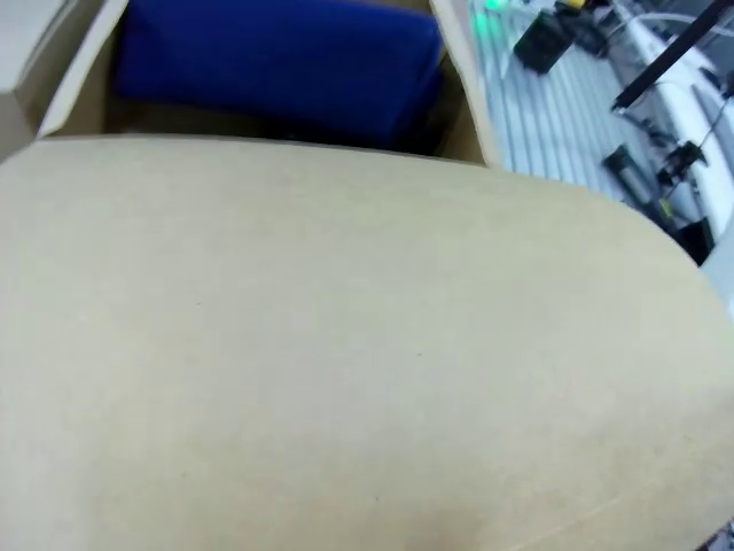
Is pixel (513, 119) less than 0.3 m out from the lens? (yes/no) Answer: No.
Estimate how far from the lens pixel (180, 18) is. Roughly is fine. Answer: 0.19 m.
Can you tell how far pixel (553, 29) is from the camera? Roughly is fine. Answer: 0.61 m.
